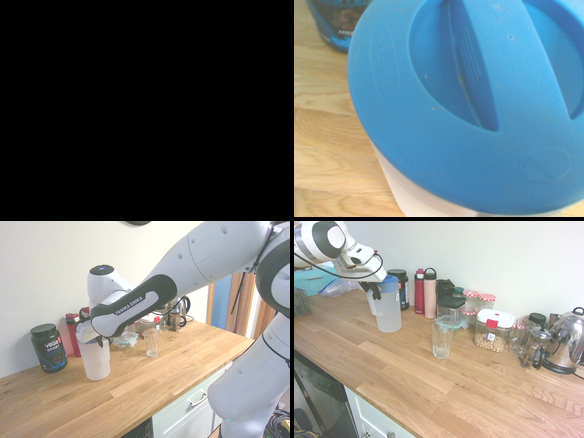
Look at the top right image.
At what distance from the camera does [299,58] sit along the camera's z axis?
0.410m

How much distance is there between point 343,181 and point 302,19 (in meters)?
0.278

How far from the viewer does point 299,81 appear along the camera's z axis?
391 millimetres

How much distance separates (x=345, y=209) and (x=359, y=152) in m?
0.067

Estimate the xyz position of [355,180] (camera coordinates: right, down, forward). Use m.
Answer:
(-0.099, 0.088, 0.329)

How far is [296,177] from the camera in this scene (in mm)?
325

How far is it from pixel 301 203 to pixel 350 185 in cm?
5.5

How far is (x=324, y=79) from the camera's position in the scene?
397 mm

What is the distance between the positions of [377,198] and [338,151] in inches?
3.01

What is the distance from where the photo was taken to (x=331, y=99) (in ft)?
1.249

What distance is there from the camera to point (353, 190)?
1.057ft

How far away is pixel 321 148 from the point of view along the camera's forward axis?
0.345m

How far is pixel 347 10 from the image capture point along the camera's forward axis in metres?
0.353

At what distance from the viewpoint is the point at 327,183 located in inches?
12.78

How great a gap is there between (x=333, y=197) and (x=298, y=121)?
0.114 m

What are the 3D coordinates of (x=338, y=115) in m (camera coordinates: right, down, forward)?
(-0.134, 0.013, 0.369)

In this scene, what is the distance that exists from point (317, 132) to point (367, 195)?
0.105m

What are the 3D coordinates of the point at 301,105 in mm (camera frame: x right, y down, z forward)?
(-184, 0, 372)
